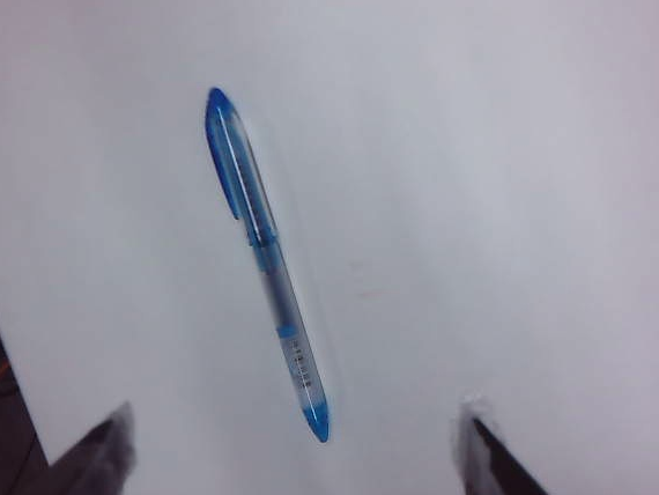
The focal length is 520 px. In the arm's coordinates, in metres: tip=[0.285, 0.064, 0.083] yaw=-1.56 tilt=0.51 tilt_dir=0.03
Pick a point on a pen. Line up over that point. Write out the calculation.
Pen: at (267, 260)
Spot straight below the gripper: (318, 291)
Error right in the image ~ -0.021 m
Error up in the image ~ 0.014 m
Image right, in the arm's axes = (cos(yaw), sin(yaw)) = (cos(-1.56), sin(-1.56)) = (0.011, -1.000)
Image up, in the arm's axes = (-sin(yaw), cos(yaw)) = (1.000, 0.011)
Move = error right * image right + error up * image up = -0.021 * (0.011, -1.000) + 0.014 * (1.000, 0.011) = (0.014, 0.021) m
Target = tip + move = (0.285, 0.064) + (0.014, 0.021) = (0.299, 0.085) m
Distance to move = sqrt(0.014**2 + 0.021**2) = 0.025 m
Lined up before moving (within 0.02 m)? 0.025 >= 0.02, so no
